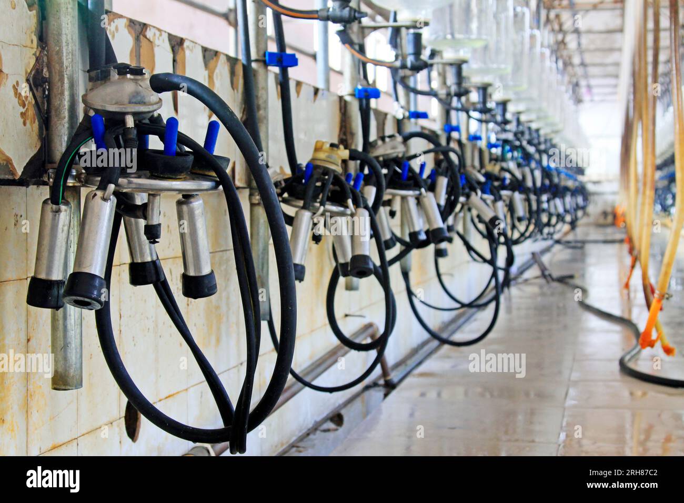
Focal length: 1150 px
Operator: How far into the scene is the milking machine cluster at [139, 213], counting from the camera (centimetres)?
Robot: 159.7 centimetres.
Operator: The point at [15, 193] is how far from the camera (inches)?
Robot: 68.6 inches.
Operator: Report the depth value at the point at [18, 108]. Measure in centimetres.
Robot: 165.4 centimetres.
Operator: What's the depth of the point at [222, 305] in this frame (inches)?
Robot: 93.1 inches.
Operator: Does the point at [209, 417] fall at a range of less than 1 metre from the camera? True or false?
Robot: False.
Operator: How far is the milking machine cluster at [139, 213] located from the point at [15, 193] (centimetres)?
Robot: 26.1 centimetres.
